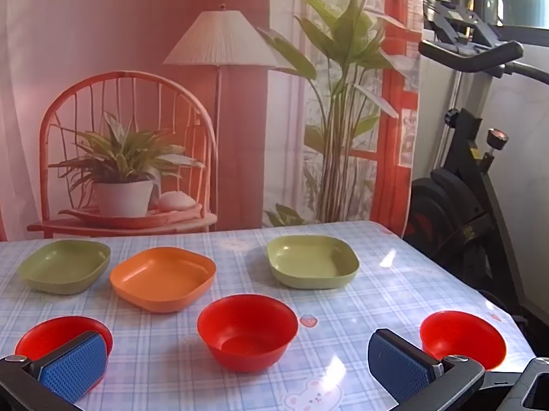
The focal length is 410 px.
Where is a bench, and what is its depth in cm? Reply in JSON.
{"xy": [391, 288], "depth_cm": 62.8}
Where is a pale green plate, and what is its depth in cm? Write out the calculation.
Pixel: (313, 262)
Endpoints: (268, 261), (359, 261)
Apparent size = 359 - 268 = 91 px
Actual size ≈ 15.4 cm
Distance from the camera = focal length × actual size / apparent size = 410 × 15.4 / 91 = 69.4 cm
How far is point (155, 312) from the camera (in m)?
0.57
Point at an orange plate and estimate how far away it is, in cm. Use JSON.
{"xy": [163, 278], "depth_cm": 64.6}
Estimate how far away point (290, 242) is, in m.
0.72
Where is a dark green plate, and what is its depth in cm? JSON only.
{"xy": [64, 266], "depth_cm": 66.8}
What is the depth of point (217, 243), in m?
0.78
